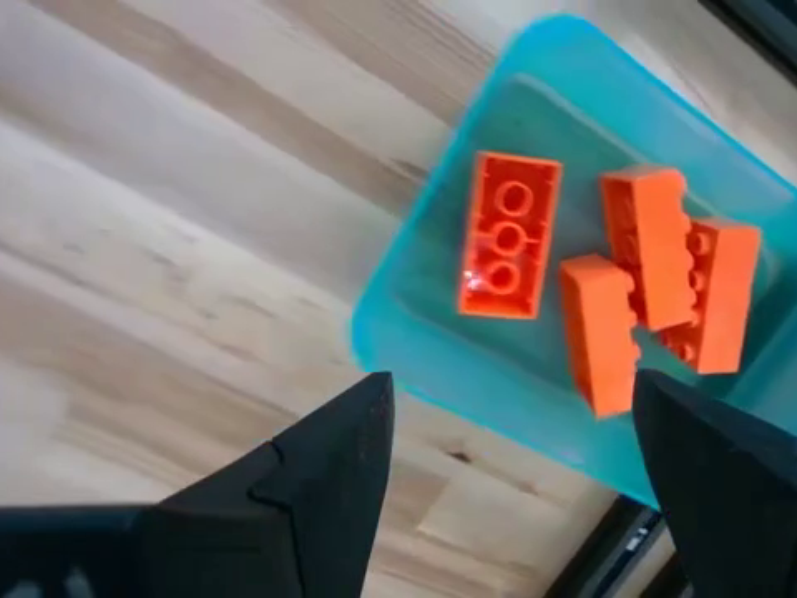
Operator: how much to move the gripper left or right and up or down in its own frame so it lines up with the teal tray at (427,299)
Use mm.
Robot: left: 29 millimeters, down: 31 millimeters
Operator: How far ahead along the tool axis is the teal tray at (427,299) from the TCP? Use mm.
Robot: 133 millimeters
